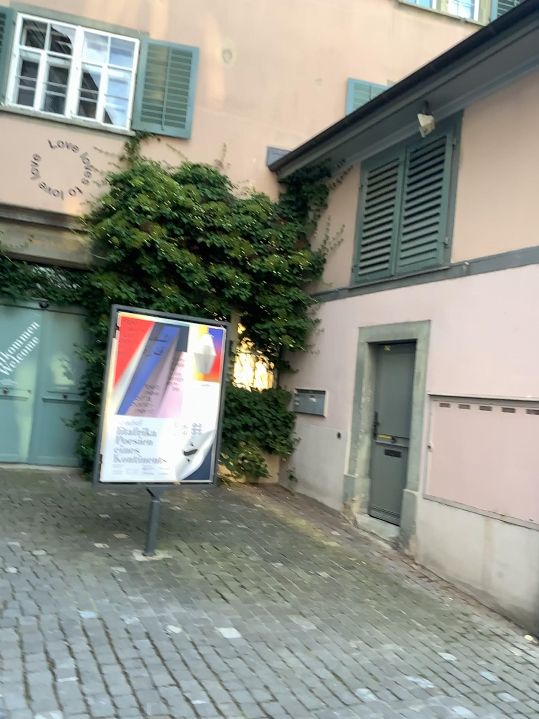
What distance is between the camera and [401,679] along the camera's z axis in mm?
3307

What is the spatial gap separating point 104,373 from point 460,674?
316 centimetres

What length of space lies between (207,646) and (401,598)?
1872mm

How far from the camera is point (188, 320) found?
4.99 m

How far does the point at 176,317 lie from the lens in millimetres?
4977

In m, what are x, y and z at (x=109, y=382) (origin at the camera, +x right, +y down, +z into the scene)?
(-1.22, 0.23, 4.59)

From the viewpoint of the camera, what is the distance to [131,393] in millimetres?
4703

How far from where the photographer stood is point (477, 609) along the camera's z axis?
4.61 m

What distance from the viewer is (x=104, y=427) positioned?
181 inches

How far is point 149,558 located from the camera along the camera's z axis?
4418 mm

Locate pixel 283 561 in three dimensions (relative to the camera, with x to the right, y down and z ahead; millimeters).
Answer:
(124, 1724, 4906)

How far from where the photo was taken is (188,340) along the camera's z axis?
4.97m

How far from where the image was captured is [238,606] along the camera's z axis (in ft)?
12.7

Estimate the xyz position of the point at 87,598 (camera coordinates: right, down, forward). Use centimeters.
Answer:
(-110, 150, 363)

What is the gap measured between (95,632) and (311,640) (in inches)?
49.8
